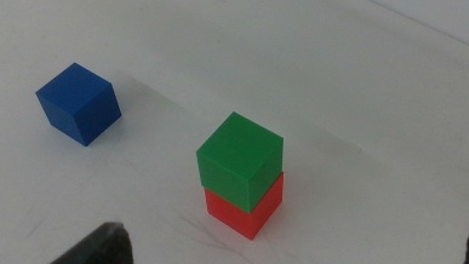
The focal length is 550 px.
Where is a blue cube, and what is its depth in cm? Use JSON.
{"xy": [78, 103], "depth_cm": 51.0}
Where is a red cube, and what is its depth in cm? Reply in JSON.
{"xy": [249, 222], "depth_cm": 46.4}
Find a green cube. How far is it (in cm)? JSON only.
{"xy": [240, 154], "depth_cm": 42.4}
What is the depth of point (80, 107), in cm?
50.8
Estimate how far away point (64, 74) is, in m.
0.53
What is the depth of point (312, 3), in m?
0.70
